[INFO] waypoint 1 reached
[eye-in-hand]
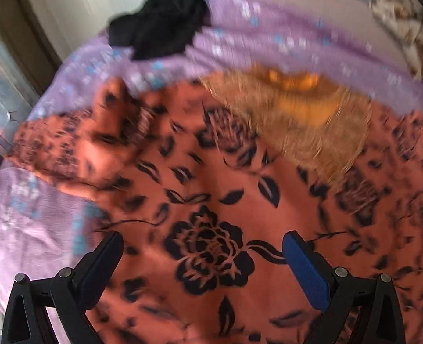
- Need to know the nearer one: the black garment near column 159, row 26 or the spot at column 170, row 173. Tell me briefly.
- The spot at column 170, row 173 is nearer the lens.
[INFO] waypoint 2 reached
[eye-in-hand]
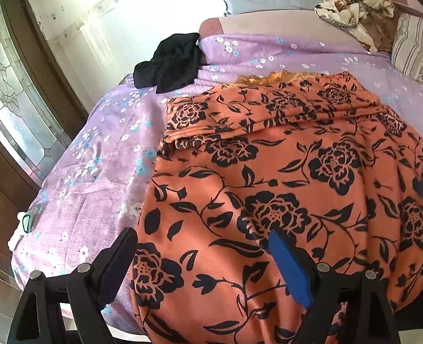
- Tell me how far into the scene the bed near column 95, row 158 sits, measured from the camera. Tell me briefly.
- The camera is 372 millimetres from the bed near column 95, row 158.
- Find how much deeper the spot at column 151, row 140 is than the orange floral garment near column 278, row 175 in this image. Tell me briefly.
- Approximately 118 millimetres.
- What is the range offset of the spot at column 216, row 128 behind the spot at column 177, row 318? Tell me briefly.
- The gap is 148 millimetres.
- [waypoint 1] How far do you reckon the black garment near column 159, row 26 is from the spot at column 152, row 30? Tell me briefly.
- It comes to 19 millimetres.
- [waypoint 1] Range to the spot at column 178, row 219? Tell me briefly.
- I'd say 155 millimetres.
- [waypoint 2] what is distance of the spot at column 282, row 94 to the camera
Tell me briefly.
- I'd say 319 millimetres.
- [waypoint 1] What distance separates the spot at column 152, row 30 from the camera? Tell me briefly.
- Close to 317 millimetres.
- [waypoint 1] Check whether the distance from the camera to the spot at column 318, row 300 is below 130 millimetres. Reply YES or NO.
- YES
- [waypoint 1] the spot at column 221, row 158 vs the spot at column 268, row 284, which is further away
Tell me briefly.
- The spot at column 221, row 158 is more distant.
